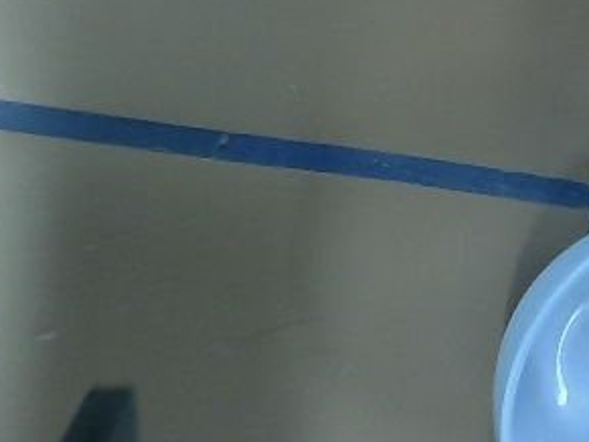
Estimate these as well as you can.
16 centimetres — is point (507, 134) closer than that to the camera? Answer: nope
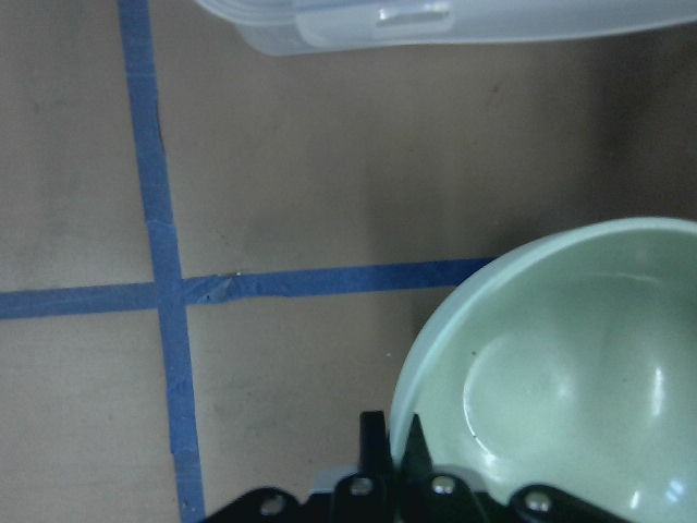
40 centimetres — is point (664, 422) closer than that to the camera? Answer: yep
